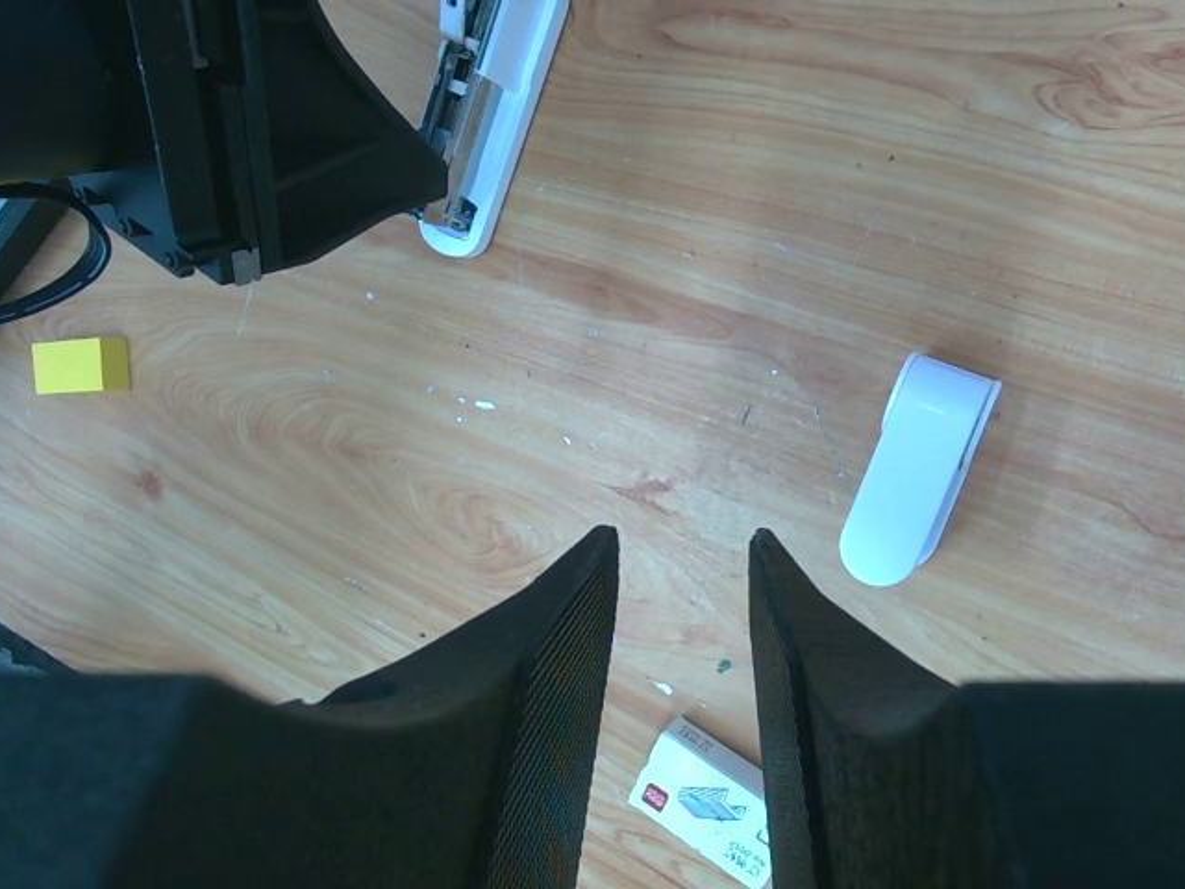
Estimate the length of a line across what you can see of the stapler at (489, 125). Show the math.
Real size ≈ 3.5 cm
Opposite edges: (425, 115), (529, 132)
Size in the image = √((529 - 425)² + (132 - 115)²) = 105 px
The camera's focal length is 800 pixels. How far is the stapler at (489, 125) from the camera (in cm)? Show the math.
Distance from the camera = focal length × real size / size in the image = 800 × 3.5 / 105 = 26.7 cm
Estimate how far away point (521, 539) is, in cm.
30.5
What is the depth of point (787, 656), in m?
0.086
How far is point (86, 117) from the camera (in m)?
0.163
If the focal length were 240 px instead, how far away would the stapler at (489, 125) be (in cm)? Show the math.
Distance from the camera = focal length × real size / size in the image = 240 × 3.5 / 105 = 8.0 cm
